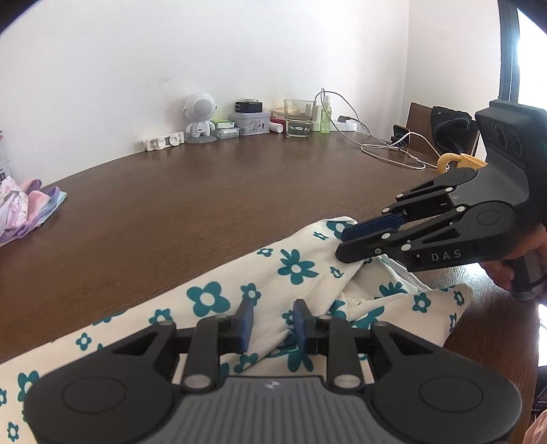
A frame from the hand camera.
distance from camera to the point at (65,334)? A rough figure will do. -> about 14 cm
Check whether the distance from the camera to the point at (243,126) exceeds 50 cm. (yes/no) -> yes
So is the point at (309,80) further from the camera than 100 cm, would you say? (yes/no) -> no
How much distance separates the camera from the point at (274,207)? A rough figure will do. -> about 30 cm
